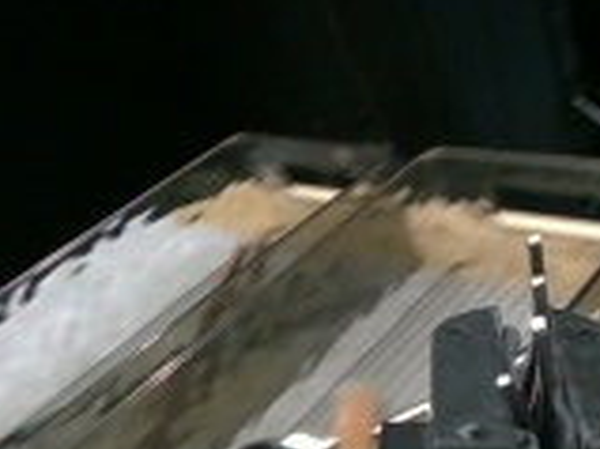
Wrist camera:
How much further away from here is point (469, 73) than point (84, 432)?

3.6 ft

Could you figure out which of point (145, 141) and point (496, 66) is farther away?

point (496, 66)

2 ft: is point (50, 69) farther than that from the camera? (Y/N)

Y

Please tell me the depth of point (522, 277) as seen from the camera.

1.5 ft

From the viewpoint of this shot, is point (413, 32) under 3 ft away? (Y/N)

N

